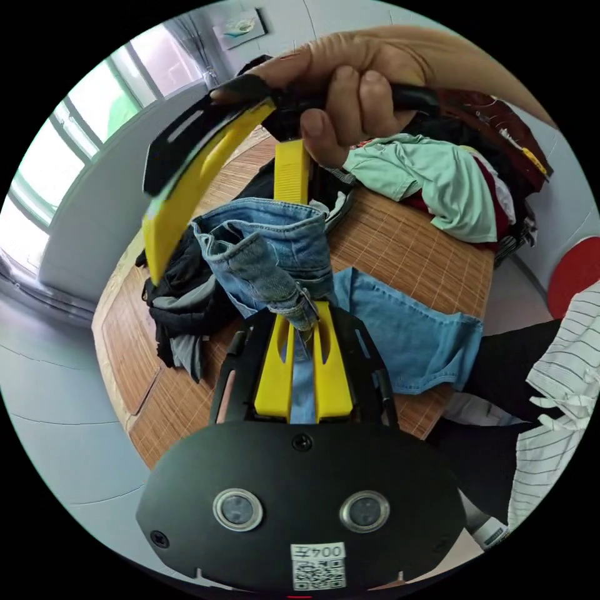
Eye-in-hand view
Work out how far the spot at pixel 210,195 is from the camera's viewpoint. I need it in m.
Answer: 1.059 m
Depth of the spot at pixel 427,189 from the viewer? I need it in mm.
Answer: 612 mm
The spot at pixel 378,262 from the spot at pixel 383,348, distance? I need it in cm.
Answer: 37.7 cm
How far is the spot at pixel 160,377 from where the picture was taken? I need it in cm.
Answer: 70.7 cm
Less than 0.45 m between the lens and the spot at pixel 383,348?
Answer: No
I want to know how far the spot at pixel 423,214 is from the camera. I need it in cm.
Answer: 77.4 cm
